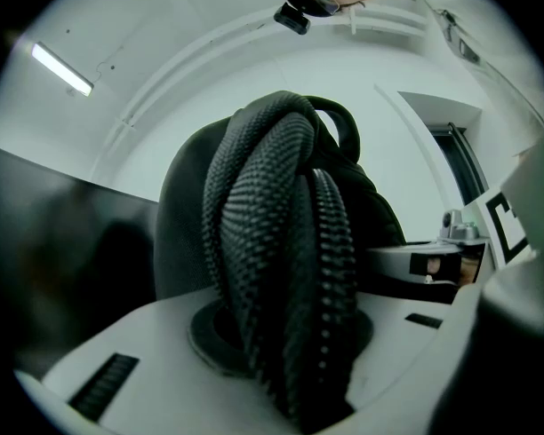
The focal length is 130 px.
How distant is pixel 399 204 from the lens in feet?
1.268

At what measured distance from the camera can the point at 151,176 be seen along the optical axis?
36.03 inches

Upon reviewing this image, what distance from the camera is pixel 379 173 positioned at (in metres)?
0.418

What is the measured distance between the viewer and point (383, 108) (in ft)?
1.430

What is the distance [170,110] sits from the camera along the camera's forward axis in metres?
1.220

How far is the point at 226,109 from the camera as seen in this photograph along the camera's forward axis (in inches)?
30.27

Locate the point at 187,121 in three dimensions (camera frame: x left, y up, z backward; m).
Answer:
(0.771, 0.861, -0.930)

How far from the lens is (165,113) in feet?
4.142

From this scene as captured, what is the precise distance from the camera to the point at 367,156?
443 millimetres

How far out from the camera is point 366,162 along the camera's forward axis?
0.441 metres
